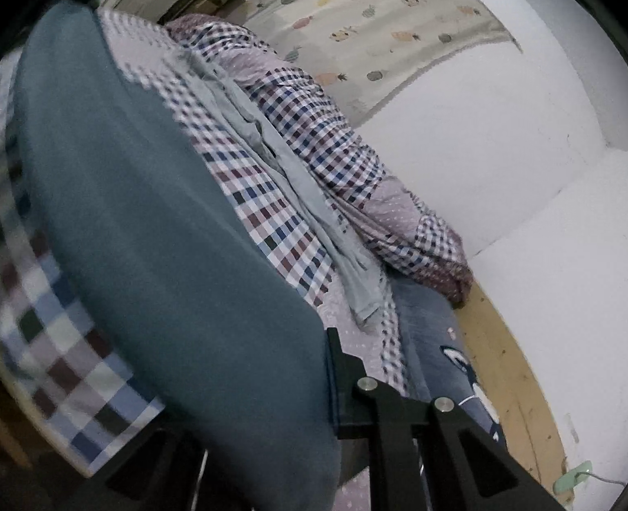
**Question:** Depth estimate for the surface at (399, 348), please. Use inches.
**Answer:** about 27.6 inches

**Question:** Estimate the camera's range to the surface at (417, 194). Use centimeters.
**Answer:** about 133.0 centimeters

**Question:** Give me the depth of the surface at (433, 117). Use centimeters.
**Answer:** about 114.1 centimeters

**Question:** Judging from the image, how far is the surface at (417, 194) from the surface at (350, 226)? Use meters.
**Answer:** about 0.615 meters

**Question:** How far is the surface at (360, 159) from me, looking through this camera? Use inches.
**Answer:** about 36.9 inches

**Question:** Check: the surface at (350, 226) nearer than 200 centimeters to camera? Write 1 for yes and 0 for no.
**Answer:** 1

